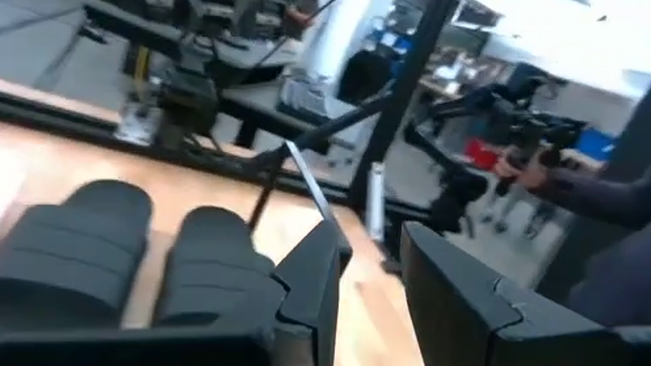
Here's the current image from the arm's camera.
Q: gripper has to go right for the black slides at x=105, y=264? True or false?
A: false
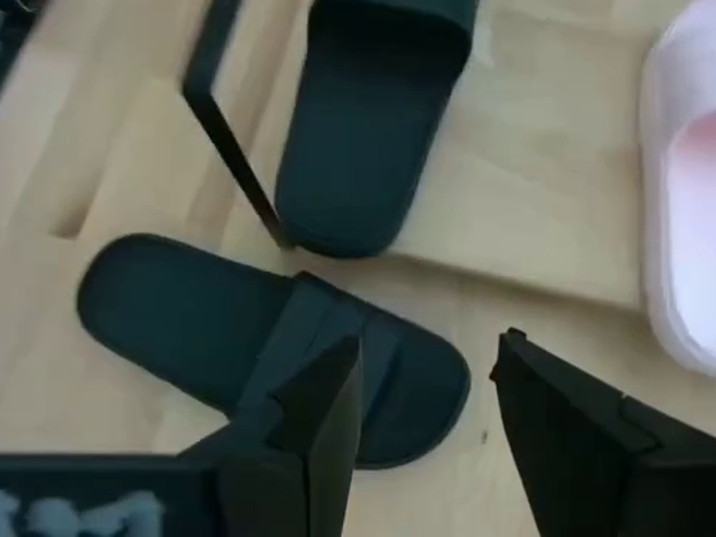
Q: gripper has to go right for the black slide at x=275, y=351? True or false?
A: false
